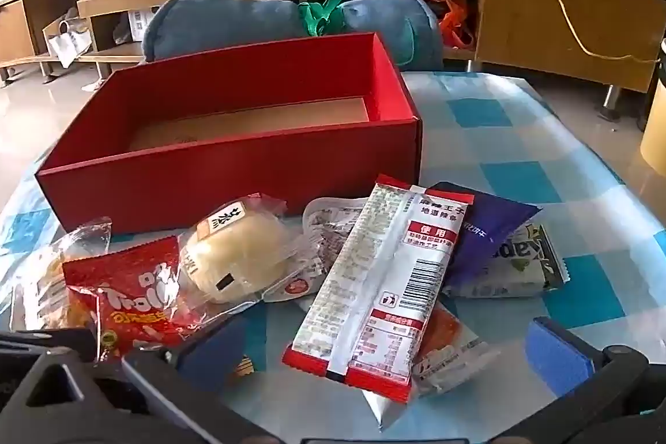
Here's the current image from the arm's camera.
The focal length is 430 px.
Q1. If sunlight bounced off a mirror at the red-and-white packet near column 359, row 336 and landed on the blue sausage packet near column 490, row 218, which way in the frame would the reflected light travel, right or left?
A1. right

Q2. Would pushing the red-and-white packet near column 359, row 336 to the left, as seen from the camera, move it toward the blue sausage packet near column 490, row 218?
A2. no

